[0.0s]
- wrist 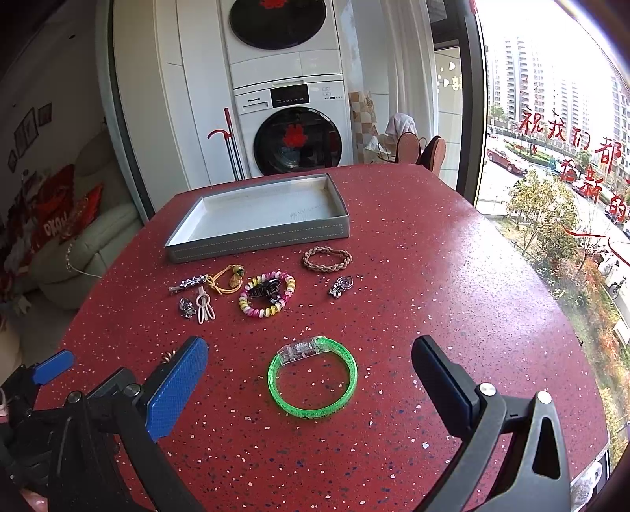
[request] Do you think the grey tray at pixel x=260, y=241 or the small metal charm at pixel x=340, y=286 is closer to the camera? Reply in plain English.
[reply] Looking at the grey tray at pixel x=260, y=241 and the small metal charm at pixel x=340, y=286, what sits nearer the lens is the small metal charm.
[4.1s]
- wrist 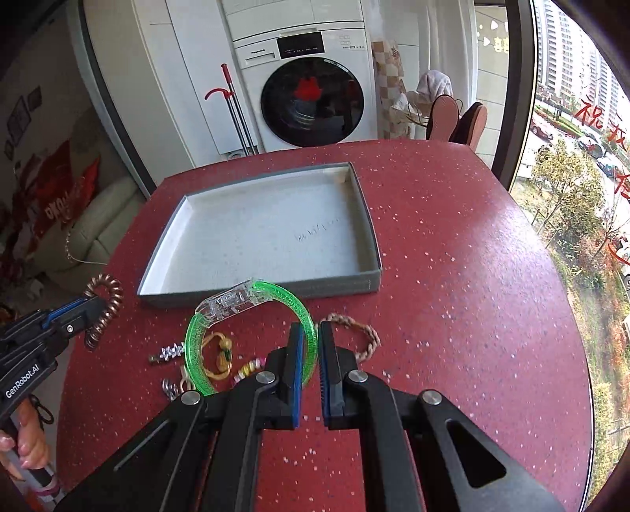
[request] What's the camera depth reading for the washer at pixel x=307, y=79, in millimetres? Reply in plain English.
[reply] The washer at pixel x=307, y=79 lies at roughly 862 millimetres from the camera.
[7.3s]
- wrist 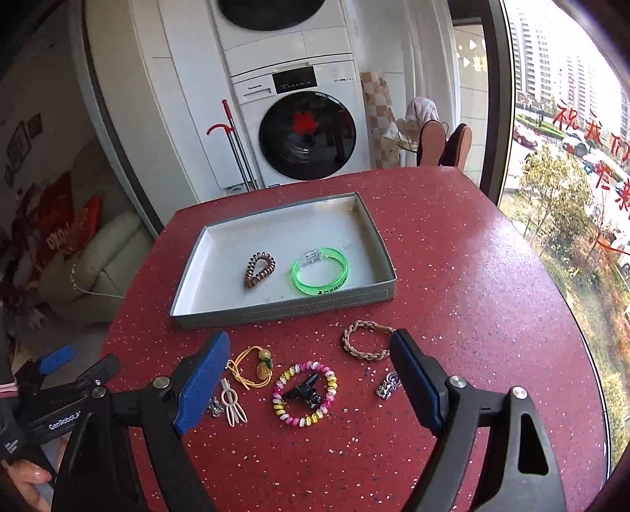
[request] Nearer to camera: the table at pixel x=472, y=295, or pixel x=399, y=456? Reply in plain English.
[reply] Comparing the table at pixel x=472, y=295 and pixel x=399, y=456, the smaller distance from the camera belongs to pixel x=399, y=456.
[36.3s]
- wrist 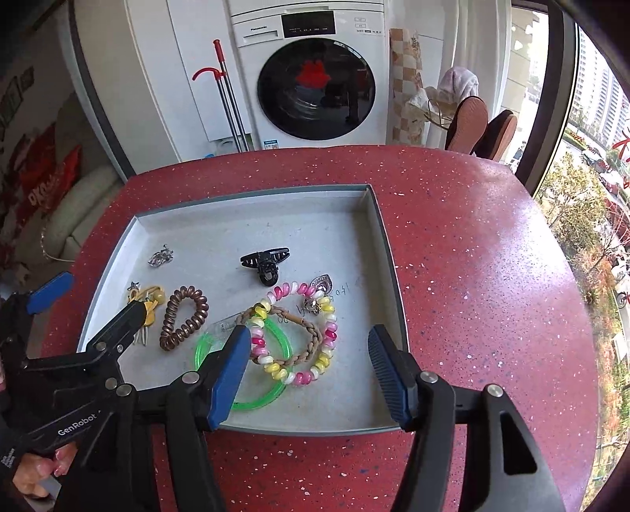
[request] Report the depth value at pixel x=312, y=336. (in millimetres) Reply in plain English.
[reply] Looking through the camera, pixel x=312, y=336 is about 176 millimetres away.
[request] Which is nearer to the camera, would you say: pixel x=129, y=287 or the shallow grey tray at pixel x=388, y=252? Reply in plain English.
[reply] In the comparison between pixel x=129, y=287 and the shallow grey tray at pixel x=388, y=252, the closer to the camera is the shallow grey tray at pixel x=388, y=252.
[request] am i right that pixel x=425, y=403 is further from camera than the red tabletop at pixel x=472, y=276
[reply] No.
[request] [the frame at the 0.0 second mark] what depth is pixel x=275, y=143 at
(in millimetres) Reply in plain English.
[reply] Along the camera's viewing axis, pixel x=275, y=143 is 1212 millimetres out.
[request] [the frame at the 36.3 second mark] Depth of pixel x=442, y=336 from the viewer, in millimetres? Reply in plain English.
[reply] Pixel x=442, y=336 has a depth from the camera of 168 millimetres.
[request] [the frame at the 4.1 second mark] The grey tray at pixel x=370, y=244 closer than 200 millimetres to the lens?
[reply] No.
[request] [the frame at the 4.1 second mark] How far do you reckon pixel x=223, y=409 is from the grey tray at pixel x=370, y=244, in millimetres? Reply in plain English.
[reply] A string stretched from pixel x=223, y=409 to the grey tray at pixel x=370, y=244 would measure 232 millimetres.
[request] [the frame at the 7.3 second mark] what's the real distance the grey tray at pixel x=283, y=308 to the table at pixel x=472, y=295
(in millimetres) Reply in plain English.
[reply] The 3D distance between the grey tray at pixel x=283, y=308 and the table at pixel x=472, y=295 comes to 239 millimetres.
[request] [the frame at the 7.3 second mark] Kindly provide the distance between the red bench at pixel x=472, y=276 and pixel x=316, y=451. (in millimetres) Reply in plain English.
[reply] The direct distance between the red bench at pixel x=472, y=276 and pixel x=316, y=451 works out to 286 millimetres.
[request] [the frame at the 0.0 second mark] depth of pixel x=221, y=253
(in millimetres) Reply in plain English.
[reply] Along the camera's viewing axis, pixel x=221, y=253 is 352 millimetres out.
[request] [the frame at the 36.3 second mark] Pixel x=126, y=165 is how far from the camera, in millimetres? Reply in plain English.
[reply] Pixel x=126, y=165 appears at a camera distance of 776 millimetres.
